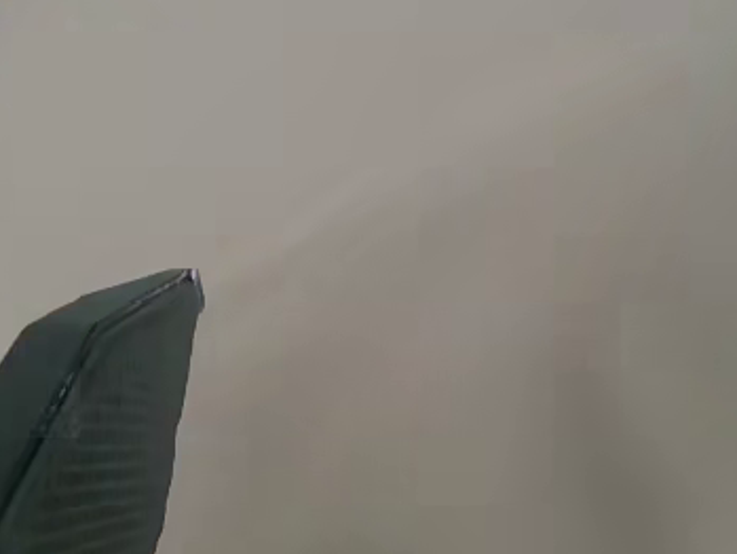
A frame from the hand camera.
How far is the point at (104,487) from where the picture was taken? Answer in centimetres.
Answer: 7.4 cm.
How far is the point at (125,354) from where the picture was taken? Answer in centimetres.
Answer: 7.8 cm.
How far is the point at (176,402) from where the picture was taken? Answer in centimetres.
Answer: 9.5 cm.
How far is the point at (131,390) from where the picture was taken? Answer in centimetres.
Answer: 8.0 cm.
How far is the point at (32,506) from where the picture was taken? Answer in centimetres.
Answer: 6.1 cm.
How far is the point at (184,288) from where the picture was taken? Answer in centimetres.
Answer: 9.9 cm.
